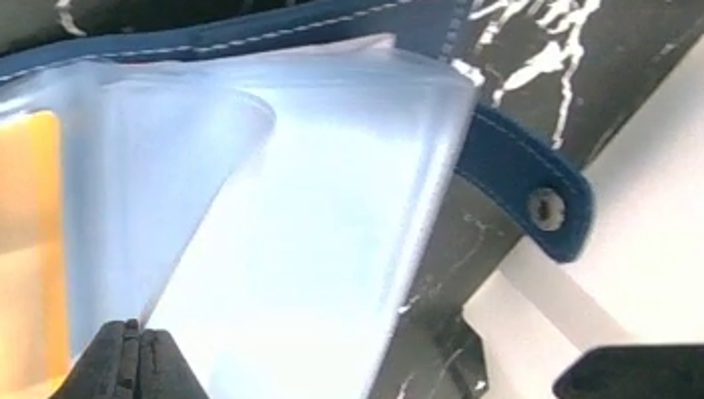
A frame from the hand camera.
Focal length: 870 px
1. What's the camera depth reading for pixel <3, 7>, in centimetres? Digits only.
12.5
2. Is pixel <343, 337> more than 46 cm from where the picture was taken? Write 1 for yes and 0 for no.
0
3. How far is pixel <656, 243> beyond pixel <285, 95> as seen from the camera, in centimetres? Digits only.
12.9
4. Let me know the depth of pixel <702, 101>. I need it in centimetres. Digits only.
27.5
